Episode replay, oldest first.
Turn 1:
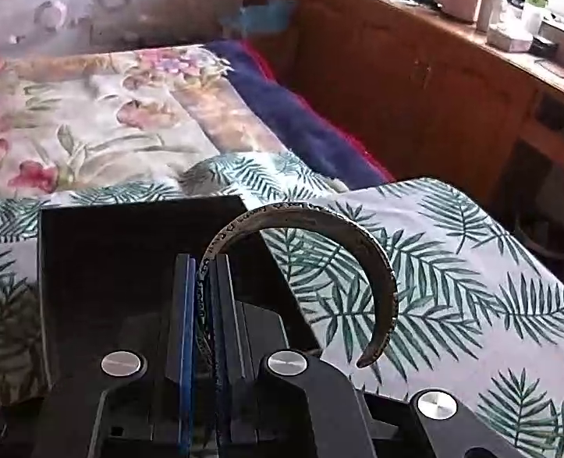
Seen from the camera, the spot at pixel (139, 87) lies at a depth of 46.0 in.
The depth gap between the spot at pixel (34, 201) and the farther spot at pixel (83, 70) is 18.0 in.
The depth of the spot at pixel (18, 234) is 25.4 in.
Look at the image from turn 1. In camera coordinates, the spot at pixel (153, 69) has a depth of 49.4 in.
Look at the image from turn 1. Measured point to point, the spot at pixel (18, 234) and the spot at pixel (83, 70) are 27.6 in apart.
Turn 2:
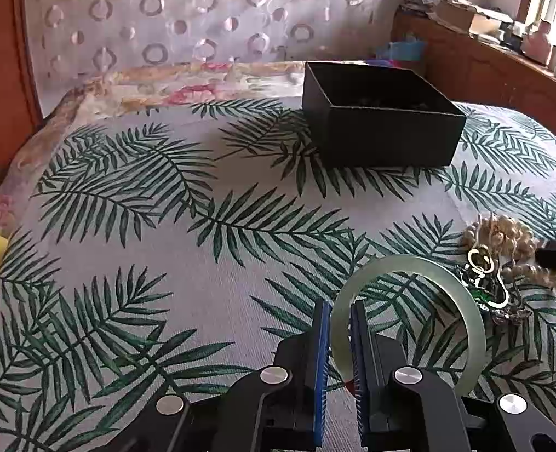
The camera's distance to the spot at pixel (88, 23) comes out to 59.6 in.
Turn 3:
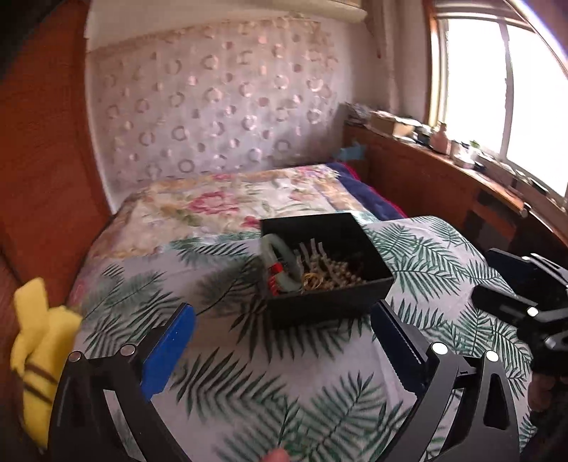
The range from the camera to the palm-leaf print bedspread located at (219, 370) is 7.0 in.
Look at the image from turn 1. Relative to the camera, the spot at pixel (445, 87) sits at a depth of 54.9 in.
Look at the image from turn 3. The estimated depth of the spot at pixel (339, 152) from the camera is 67.1 in.
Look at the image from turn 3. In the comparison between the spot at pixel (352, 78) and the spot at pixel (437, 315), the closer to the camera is the spot at pixel (437, 315).
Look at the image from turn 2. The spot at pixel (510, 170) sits 11.7 in from the camera.
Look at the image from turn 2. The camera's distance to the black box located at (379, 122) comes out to 9.8 in.
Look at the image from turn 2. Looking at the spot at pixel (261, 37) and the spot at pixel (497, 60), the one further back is the spot at pixel (261, 37).
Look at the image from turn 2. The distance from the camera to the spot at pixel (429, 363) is 6.0 in.
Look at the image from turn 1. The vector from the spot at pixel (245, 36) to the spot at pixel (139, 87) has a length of 28.6 in.
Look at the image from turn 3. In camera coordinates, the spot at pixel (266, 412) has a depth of 5.7 in.
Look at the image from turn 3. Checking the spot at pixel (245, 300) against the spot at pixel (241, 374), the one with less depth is the spot at pixel (241, 374).
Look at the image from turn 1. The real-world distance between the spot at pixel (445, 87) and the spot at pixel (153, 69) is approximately 35.0 in.
